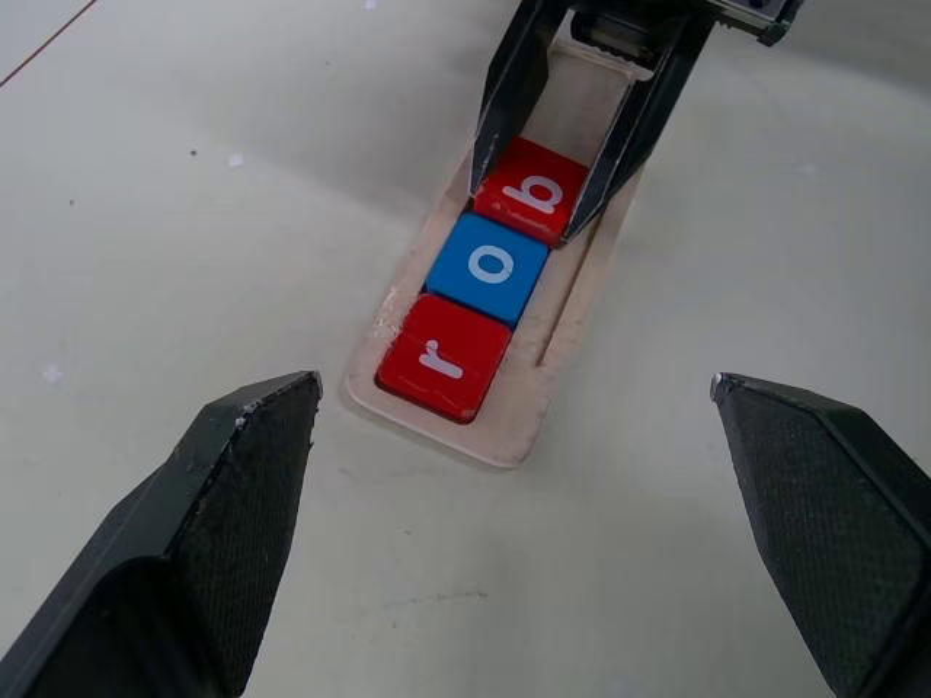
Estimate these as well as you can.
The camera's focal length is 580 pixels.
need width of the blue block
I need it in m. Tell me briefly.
The width of the blue block is 0.031 m.
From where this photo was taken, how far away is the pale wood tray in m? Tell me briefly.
Measured from the camera, the pale wood tray is 0.213 m away.
